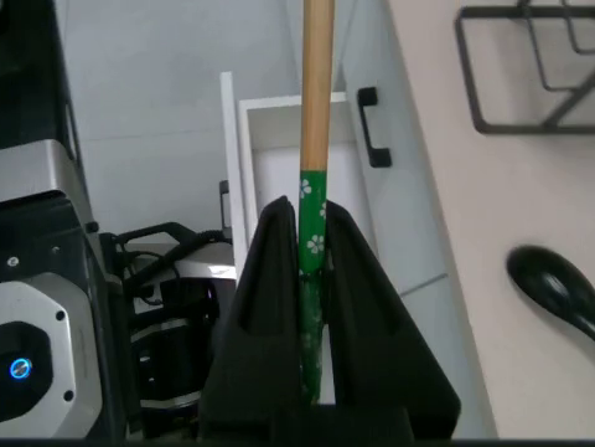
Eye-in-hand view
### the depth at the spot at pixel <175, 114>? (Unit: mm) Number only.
1270

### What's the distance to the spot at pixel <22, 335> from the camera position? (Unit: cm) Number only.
29.6

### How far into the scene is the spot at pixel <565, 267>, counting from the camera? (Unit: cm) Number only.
27.1

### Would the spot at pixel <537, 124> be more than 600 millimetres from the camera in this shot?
nope

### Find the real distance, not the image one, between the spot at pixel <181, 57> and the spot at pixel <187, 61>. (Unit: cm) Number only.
2.9

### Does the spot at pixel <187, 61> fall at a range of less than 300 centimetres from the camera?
yep

